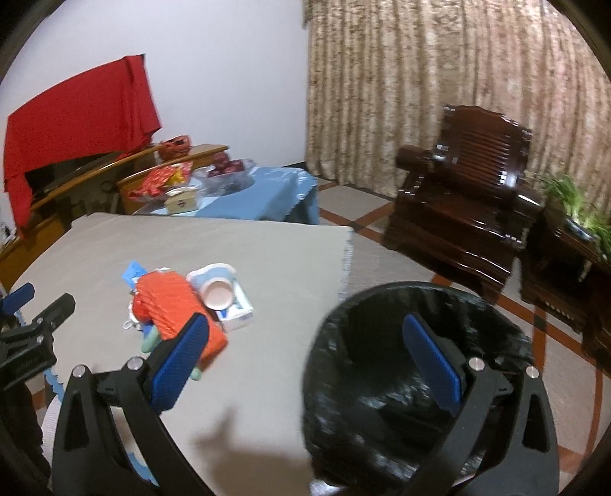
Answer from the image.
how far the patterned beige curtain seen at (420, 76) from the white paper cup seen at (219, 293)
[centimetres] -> 213 centimetres
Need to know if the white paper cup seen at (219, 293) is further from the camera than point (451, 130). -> no
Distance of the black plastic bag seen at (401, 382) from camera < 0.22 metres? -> no
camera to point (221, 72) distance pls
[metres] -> 1.49 metres
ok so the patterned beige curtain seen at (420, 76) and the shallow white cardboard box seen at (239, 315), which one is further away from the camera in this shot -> the patterned beige curtain
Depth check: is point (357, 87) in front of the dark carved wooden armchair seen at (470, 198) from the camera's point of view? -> no
